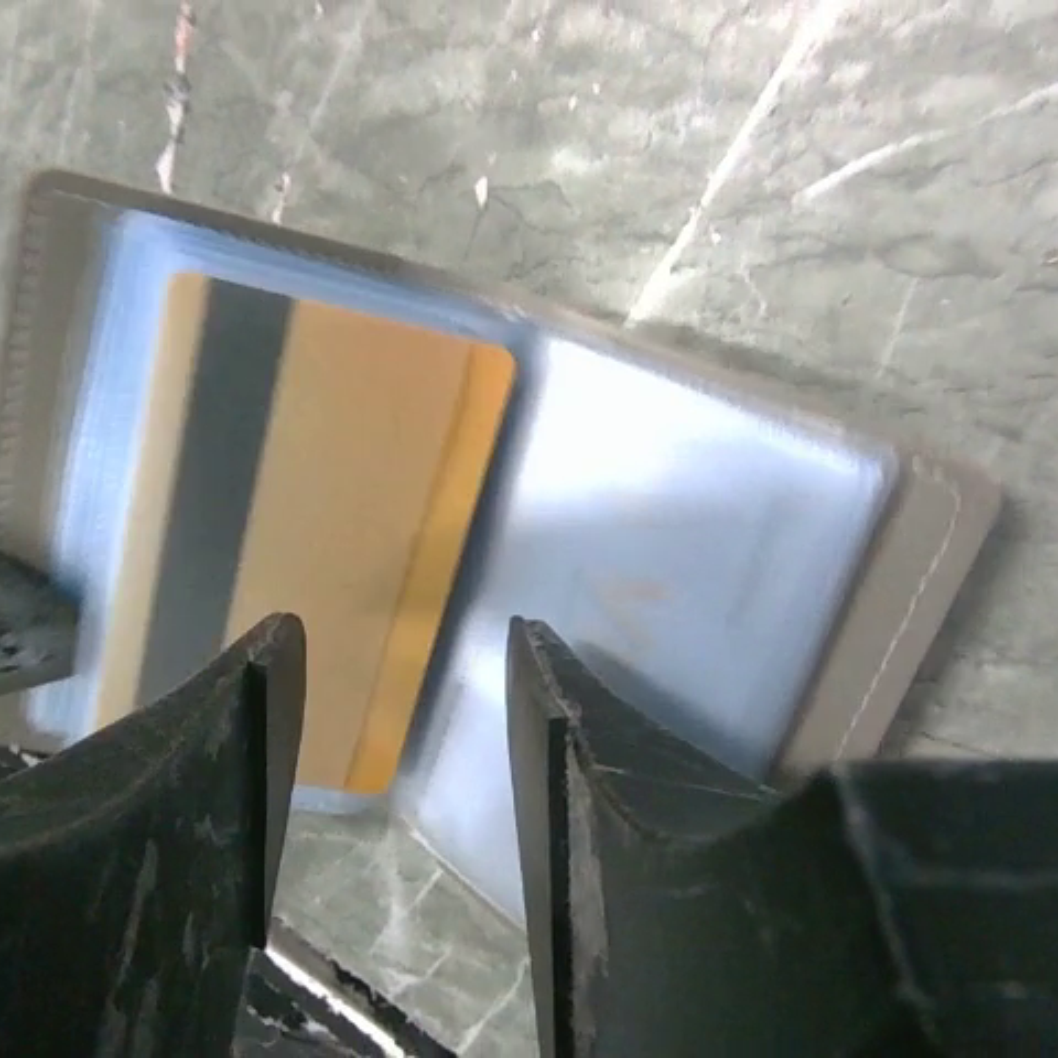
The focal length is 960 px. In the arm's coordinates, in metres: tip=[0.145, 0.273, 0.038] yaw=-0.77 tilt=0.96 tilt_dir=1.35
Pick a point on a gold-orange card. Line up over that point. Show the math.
Gold-orange card: pixel (371, 508)
Spot straight below the gripper: (491, 619)
Error right in the picture ~ -0.011 m
Error up in the picture ~ 0.020 m
Picture right, in the arm's axes = (cos(yaw), sin(yaw)) = (cos(-0.77), sin(-0.77)) = (0.718, -0.696)
Picture up, in the arm's axes = (-sin(yaw), cos(yaw)) = (0.696, 0.718)
Move = error right * picture right + error up * picture up = -0.011 * (0.718, -0.696) + 0.020 * (0.696, 0.718) = (0.006, 0.022) m
Goal = tip + move = (0.145, 0.273) + (0.006, 0.022) = (0.151, 0.295) m
Distance to move = sqrt(0.006**2 + 0.022**2) = 0.023 m
Lined up before moving (within 0.02 m)? 0.023 >= 0.02, so no
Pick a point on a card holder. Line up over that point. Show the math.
Card holder: pixel (724, 532)
Spot straight below the gripper: (491, 619)
Error right in the picture ~ 0.042 m
Error up in the picture ~ 0.018 m
Picture right, in the arm's axes = (cos(yaw), sin(yaw)) = (cos(-0.77), sin(-0.77)) = (0.718, -0.696)
Picture up, in the arm's axes = (-sin(yaw), cos(yaw)) = (0.696, 0.718)
Move = error right * picture right + error up * picture up = 0.042 * (0.718, -0.696) + 0.018 * (0.696, 0.718) = (0.043, -0.016) m
Goal = tip + move = (0.145, 0.273) + (0.043, -0.016) = (0.188, 0.257) m
Distance to move = sqrt(0.043**2 + (-0.016)**2) = 0.046 m
Lined up before moving (within 0.02 m)? 0.046 >= 0.02, so no
